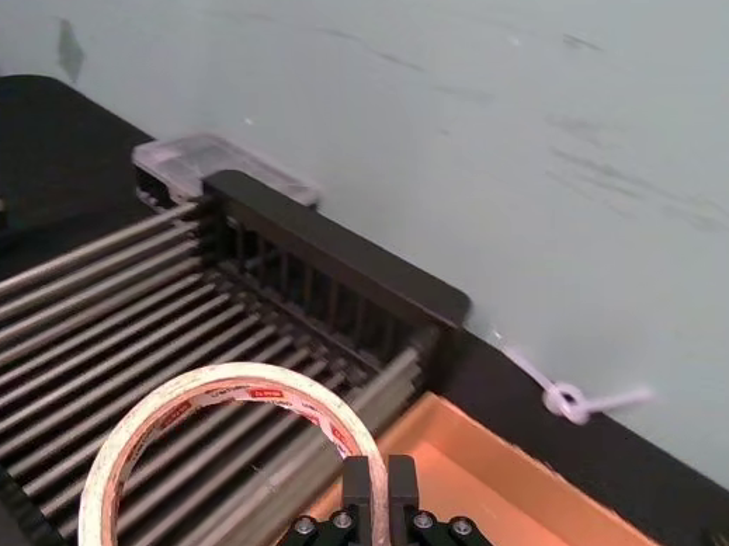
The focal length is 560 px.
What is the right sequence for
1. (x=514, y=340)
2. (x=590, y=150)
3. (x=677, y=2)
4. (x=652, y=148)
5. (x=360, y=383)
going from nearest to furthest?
(x=677, y=2)
(x=652, y=148)
(x=590, y=150)
(x=360, y=383)
(x=514, y=340)

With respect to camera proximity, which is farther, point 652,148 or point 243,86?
point 243,86

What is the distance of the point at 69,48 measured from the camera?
698 mm

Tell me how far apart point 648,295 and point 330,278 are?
0.195 meters

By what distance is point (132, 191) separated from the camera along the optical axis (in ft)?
1.772

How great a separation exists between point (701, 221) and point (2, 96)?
764mm

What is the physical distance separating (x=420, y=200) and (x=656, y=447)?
234 millimetres

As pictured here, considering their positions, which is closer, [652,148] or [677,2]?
[677,2]

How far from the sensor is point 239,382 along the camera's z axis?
190 millimetres

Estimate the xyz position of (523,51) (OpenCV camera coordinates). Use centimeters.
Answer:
(9.1, -12.7, 32.2)

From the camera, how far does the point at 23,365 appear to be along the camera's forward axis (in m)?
0.334

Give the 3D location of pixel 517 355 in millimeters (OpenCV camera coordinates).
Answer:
(113, 62, 408)

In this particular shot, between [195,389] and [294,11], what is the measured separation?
34.0 centimetres

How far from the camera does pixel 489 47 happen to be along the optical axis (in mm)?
335

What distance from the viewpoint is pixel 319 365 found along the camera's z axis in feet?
1.209

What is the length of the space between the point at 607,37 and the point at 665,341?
0.176m

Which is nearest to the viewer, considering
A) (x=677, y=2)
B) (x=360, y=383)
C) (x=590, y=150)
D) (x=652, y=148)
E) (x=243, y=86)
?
(x=677, y=2)

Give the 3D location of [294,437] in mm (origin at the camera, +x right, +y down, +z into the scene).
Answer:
(-42, 99, 327)

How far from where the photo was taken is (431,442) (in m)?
0.338

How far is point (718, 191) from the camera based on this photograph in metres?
0.282

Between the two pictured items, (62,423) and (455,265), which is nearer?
(62,423)

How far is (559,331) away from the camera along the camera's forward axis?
1.239 feet

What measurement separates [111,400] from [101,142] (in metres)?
0.388
